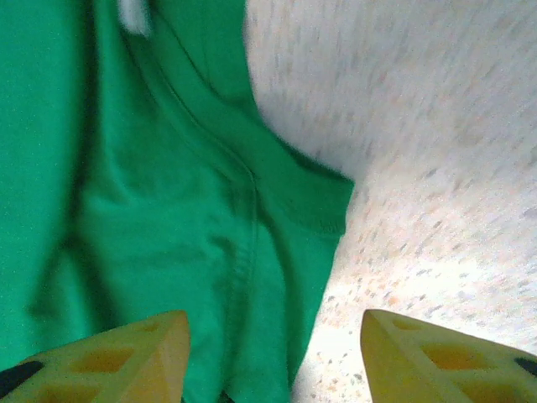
**How far are you from the green cloth seen at x=153, y=199? Measure from the fingertips. In cm, please. Return JSON.**
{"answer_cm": 11.2}

